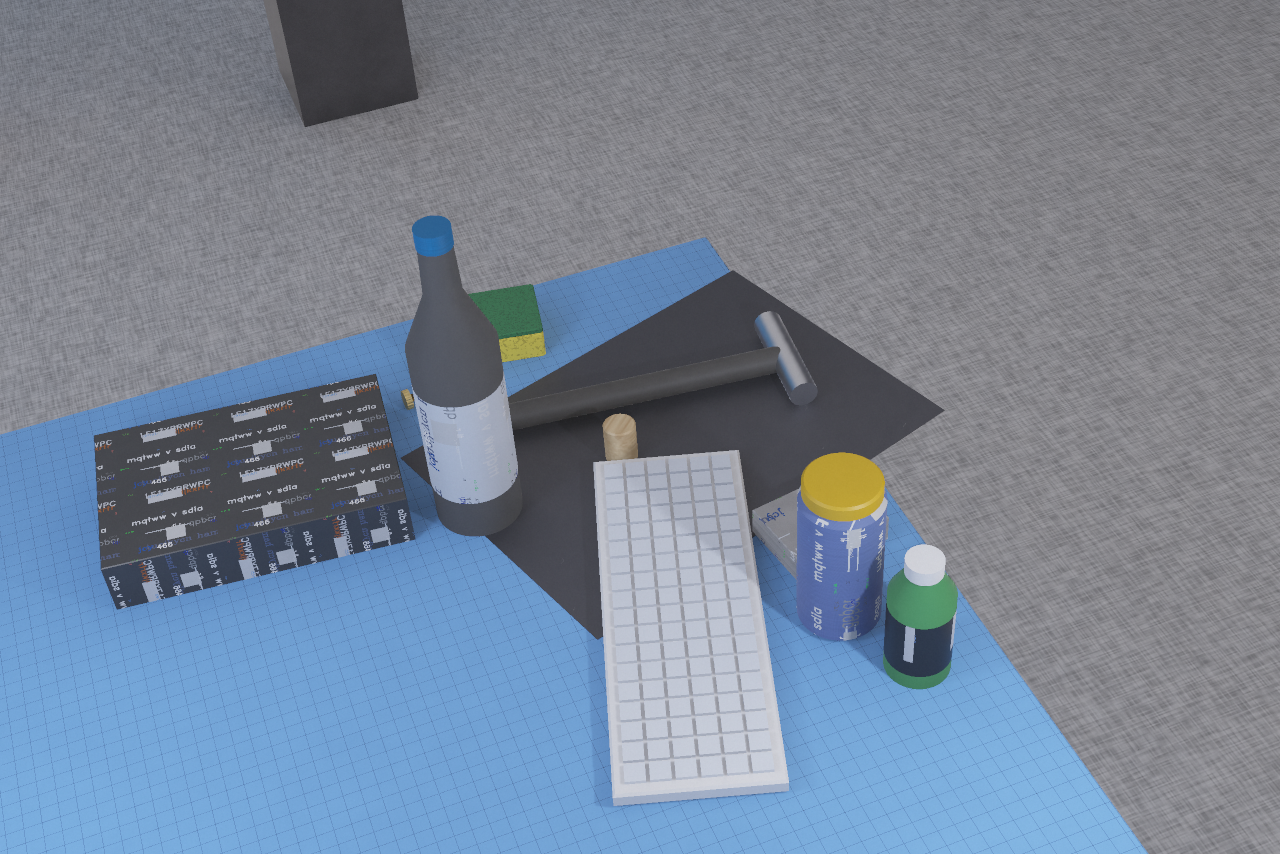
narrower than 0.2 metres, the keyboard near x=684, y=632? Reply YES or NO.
YES

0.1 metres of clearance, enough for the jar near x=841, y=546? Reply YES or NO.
YES

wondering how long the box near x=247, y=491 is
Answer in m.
Roughly 0.26 metres at its longest.

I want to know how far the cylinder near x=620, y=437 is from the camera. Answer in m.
The depth is 1.50 metres.

